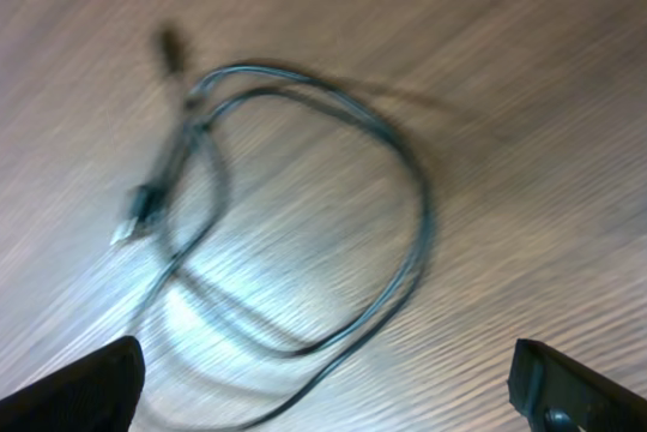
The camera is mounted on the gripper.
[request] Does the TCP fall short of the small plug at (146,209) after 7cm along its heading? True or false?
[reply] True.
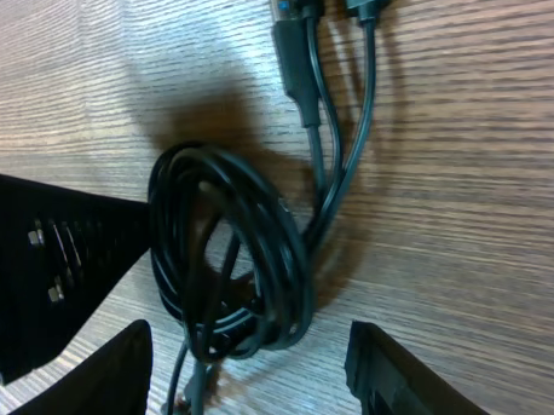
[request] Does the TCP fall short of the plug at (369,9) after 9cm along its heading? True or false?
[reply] False.
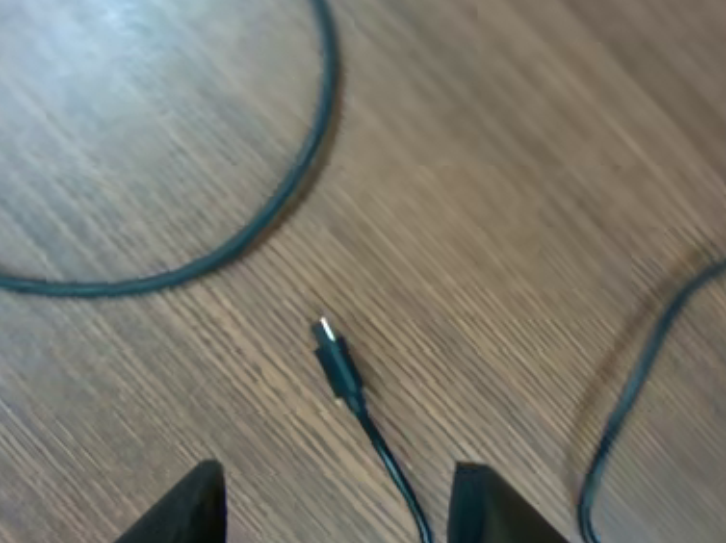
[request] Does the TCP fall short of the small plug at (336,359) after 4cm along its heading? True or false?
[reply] True.
